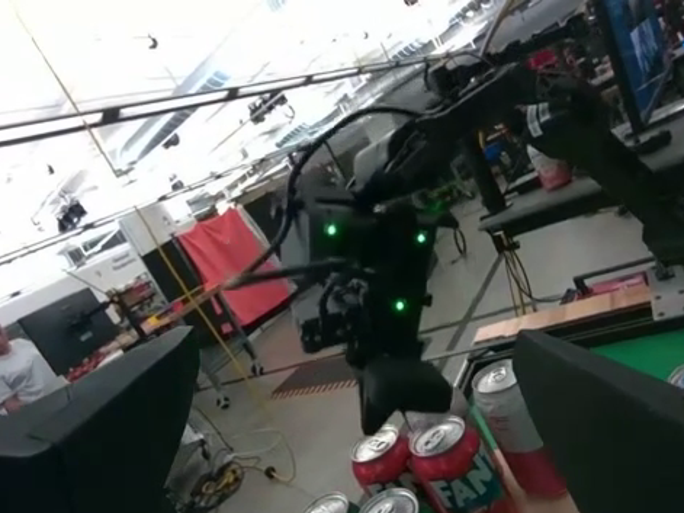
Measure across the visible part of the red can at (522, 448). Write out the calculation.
True size ≈ 12.9 cm
Endpoints: (486, 366), (543, 495)
Apparent size = √((543 − 486)² + (495 − 366)²) = 141 px
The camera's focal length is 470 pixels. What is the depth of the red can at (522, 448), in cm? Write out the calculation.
Depth = focal length × true size ÷ apparent size = 470 × 12.9 ÷ 141 = 43.0 cm
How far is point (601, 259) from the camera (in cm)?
280.7
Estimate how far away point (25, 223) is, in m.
4.322
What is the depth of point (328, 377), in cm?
354.3
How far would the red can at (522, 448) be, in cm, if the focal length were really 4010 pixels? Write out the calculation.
Depth = focal length × true size ÷ apparent size = 4010 × 12.9 ÷ 141 = 366.9 cm
